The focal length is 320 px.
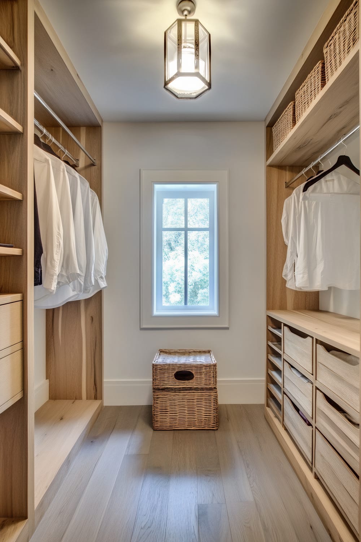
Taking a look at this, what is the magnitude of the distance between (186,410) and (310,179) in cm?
182

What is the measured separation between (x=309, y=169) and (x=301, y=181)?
19cm

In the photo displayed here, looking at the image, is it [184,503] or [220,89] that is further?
[220,89]

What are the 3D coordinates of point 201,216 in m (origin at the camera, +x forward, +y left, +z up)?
(2.97, -0.19, 0.50)

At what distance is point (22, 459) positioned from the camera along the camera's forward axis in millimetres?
1349

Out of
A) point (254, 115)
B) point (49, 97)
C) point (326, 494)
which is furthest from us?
point (254, 115)

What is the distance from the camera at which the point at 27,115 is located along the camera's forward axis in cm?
135

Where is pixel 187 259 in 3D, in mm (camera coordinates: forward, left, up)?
(2947, -61, 104)

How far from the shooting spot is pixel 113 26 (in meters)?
1.66

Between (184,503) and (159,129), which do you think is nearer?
(184,503)

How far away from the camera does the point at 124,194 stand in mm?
2764

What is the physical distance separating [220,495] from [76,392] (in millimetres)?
1479

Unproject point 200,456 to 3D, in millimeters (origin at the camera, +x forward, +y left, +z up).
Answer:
(2000, -127, -1153)

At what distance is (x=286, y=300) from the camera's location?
8.81 feet

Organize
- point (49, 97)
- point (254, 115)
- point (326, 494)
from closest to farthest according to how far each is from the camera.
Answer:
point (326, 494)
point (49, 97)
point (254, 115)

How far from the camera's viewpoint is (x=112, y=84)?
85.9 inches

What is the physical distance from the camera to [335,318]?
6.85ft

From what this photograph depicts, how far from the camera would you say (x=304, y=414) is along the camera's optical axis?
5.90 ft

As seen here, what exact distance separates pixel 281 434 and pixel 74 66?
2.70 m

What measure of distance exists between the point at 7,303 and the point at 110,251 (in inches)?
60.6

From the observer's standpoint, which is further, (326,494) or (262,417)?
(262,417)

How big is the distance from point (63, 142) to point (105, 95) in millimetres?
575

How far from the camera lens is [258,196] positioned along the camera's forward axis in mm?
2758
